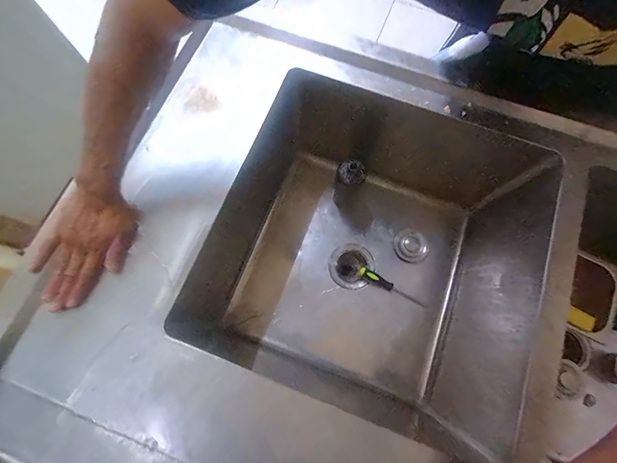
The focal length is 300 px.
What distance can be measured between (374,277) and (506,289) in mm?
267

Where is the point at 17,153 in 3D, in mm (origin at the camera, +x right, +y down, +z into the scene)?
(-1117, -299, 1159)

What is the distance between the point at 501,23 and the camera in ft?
0.767

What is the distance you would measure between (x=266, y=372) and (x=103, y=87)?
58.2cm

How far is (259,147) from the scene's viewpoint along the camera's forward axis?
51.7cm

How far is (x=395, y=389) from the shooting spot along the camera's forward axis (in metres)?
0.634

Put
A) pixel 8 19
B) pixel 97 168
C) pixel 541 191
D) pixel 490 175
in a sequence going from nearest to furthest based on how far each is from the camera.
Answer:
pixel 97 168, pixel 541 191, pixel 490 175, pixel 8 19

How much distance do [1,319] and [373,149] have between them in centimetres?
73.7

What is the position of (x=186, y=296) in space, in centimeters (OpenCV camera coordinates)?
(-27.2, 14.3, 66.9)

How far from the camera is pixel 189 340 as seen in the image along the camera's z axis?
63.7cm

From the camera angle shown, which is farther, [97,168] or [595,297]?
[595,297]

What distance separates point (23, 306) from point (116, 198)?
0.637 ft

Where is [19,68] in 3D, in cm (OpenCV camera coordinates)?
(-104.9, -59.0, 109.4)

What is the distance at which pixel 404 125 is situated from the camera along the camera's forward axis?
2.323 ft

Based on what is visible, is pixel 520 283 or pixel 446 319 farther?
pixel 446 319

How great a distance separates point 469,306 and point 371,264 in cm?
23.4

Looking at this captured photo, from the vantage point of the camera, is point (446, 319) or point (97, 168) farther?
point (446, 319)

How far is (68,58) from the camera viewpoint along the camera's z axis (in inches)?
48.97

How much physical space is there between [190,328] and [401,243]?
53.2 cm

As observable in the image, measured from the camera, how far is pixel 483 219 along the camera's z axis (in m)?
0.680

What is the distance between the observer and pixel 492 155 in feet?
2.126

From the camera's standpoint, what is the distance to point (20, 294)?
42.0cm

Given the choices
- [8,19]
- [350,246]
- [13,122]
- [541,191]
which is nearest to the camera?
[541,191]
